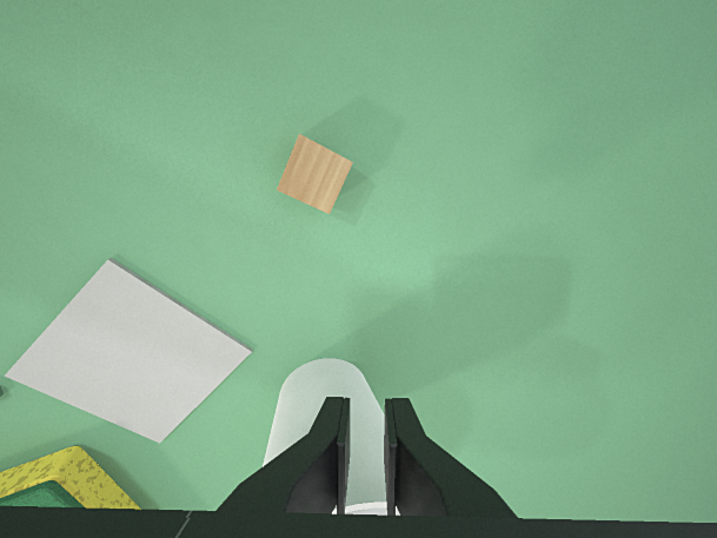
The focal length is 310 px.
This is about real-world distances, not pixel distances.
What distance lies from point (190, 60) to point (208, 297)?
108mm

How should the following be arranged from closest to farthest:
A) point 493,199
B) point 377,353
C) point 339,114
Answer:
point 339,114, point 493,199, point 377,353

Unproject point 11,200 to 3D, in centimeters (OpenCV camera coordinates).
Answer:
(-14.7, -2.9, 13.7)

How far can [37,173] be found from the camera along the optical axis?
5.33 inches

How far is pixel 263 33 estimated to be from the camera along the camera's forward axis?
5.23 inches

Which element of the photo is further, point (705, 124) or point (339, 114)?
point (705, 124)

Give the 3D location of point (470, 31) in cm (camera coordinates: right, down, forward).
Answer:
(5.3, -11.1, 14.7)

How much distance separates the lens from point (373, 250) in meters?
0.176

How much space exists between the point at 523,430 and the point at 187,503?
0.262m

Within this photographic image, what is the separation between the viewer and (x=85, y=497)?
17.4 cm

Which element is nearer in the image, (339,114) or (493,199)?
(339,114)

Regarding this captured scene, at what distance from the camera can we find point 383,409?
220mm

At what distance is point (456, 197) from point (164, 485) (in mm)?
260

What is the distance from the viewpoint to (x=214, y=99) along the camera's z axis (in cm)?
13.8

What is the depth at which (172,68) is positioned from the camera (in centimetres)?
13.1

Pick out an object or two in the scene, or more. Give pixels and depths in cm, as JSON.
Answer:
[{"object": "tile", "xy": [130, 354], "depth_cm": 16.7}, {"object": "block", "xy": [313, 174], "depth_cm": 13.3}]

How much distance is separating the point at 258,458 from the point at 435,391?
131 mm

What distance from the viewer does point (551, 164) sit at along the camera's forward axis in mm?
178
